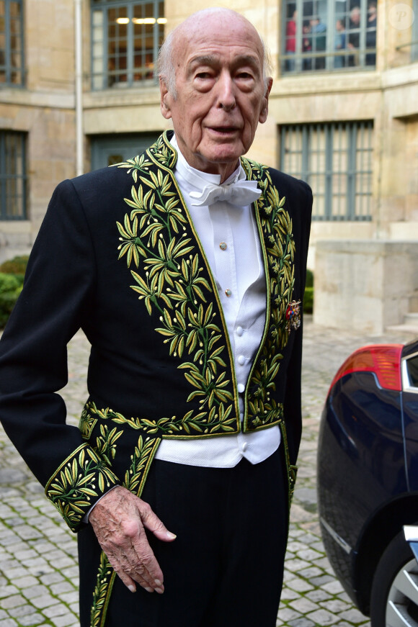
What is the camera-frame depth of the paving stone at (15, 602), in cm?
363.5
